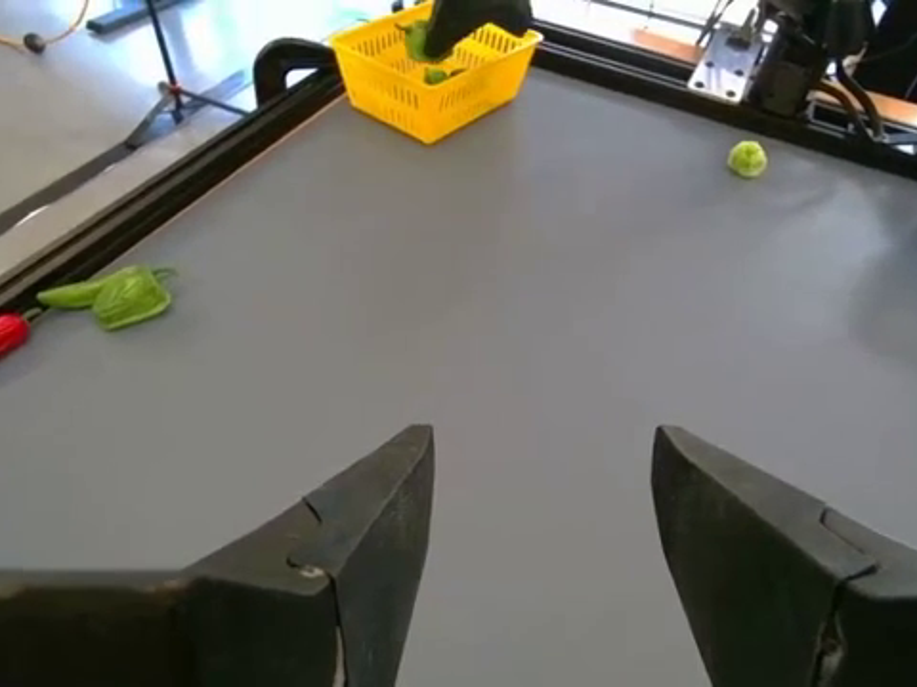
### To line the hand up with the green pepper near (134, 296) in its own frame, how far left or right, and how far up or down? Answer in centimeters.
left 20.5 cm, then down 3.3 cm

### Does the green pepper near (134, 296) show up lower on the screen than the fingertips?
no

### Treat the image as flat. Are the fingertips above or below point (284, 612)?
above

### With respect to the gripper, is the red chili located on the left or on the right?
left

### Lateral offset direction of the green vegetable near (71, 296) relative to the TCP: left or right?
left

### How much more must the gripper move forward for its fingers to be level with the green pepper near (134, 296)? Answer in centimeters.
around 23.0 cm

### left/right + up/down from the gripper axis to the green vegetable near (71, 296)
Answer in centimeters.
left 24.2 cm, then down 3.3 cm

